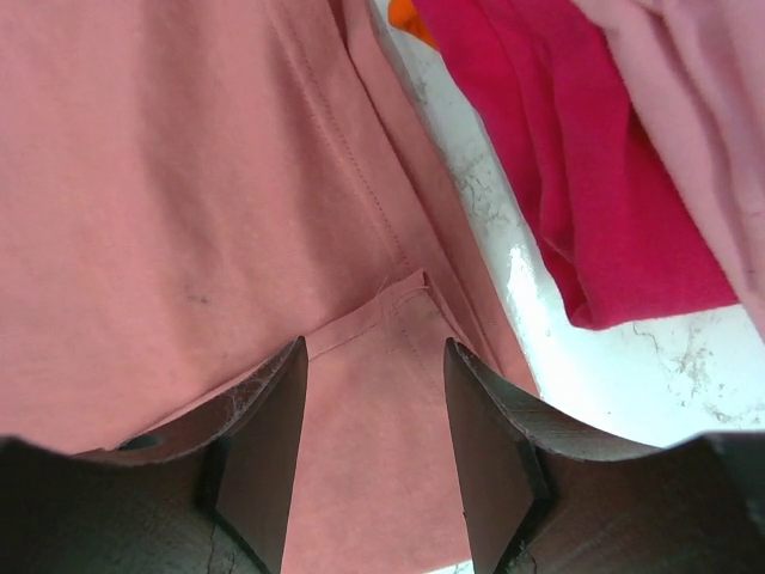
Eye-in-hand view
**Say whether the cloth at (625, 254) is left of the gripper.**
No.

